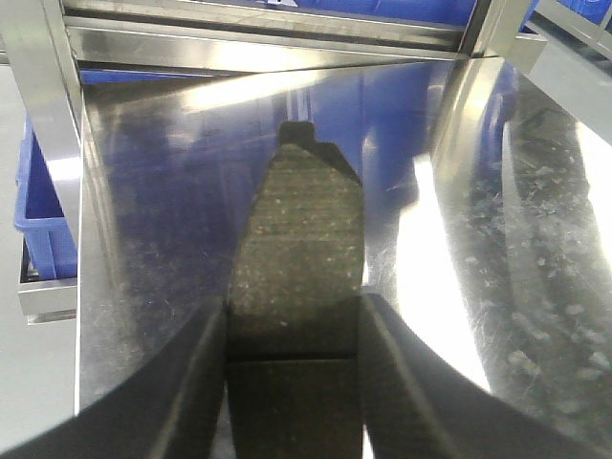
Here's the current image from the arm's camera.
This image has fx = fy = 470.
Camera distance of pixel (x=147, y=376)?
[1] 8 cm
[2] 4 cm
[3] 2 cm
1
Camera distance of pixel (x=599, y=143)?
[1] 177 cm
[2] 58 cm
[3] 101 cm
[4] 310 cm
2
Camera distance of pixel (x=52, y=416)?
[1] 97 cm
[2] 186 cm
1
Camera distance of pixel (x=246, y=145)?
[1] 88 cm
[2] 260 cm
[3] 51 cm
[4] 151 cm
3
